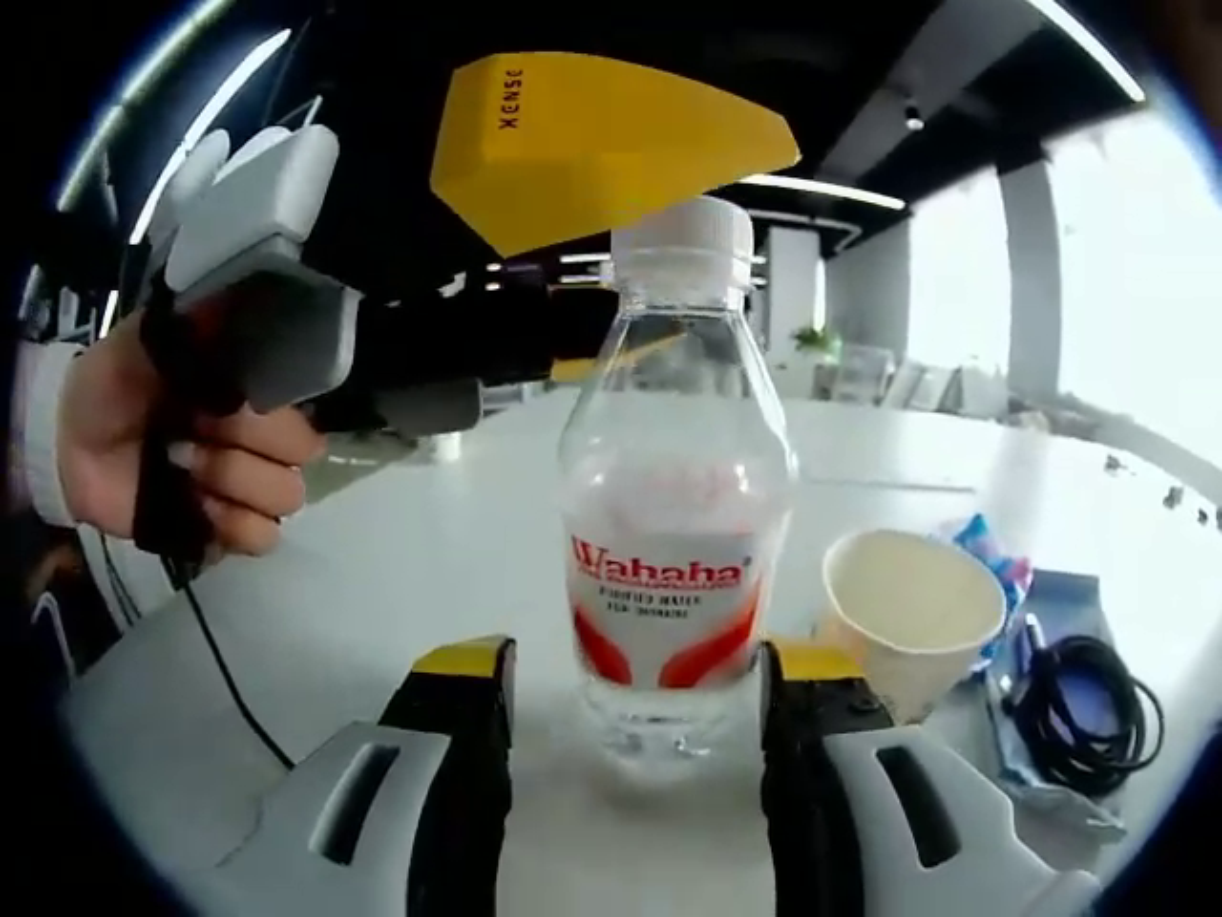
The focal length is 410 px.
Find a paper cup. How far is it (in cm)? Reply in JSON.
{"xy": [919, 606], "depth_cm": 11.8}
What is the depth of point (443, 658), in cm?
8.6
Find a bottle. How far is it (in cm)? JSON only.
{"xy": [676, 457], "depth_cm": 7.2}
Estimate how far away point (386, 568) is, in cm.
23.9
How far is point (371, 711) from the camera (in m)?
0.128
